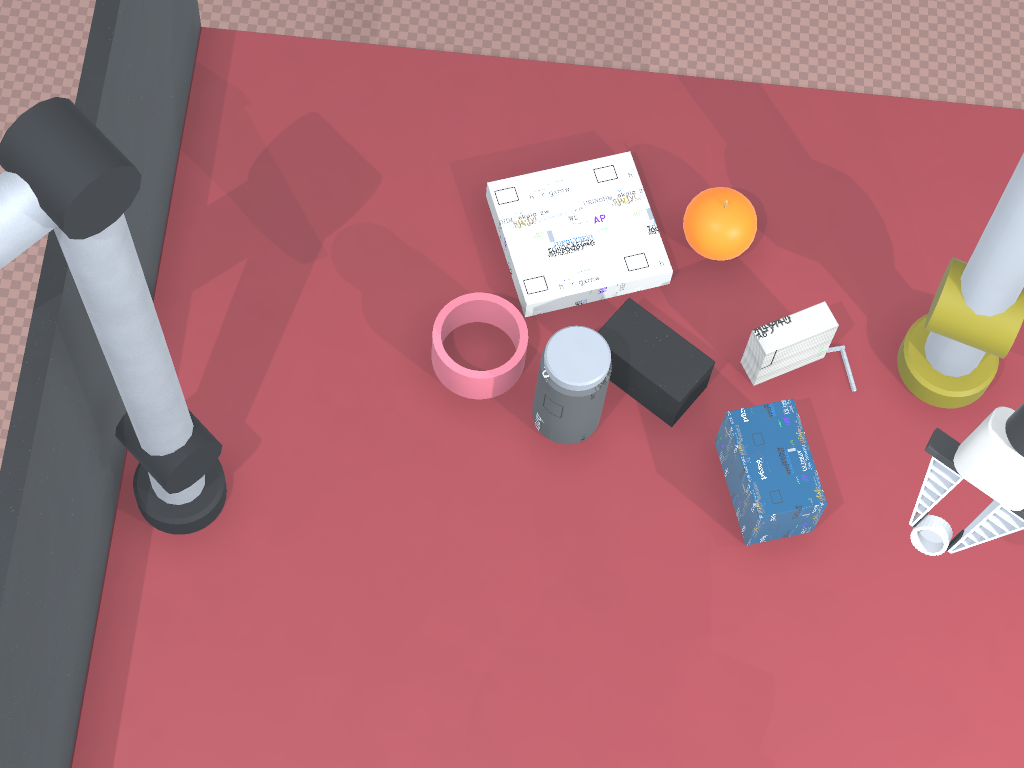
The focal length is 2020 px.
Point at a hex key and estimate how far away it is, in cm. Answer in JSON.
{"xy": [845, 363], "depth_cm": 199.4}
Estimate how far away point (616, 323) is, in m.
1.934
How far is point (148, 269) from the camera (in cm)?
195.7
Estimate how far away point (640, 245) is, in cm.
200.8
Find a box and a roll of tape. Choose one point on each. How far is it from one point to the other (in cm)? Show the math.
Box: pixel (578, 234), depth ~ 200.9 cm
Roll of tape: pixel (484, 313), depth ~ 197.6 cm
Difference in the image plane ~ 12.3 cm
Depth difference = 200.9 - 197.6 = 3.3 cm
Distance = sqrt(difference in the image plane**2 + depth difference**2) = sqrt(12.3**2 + 3.3**2) = 12.7 cm
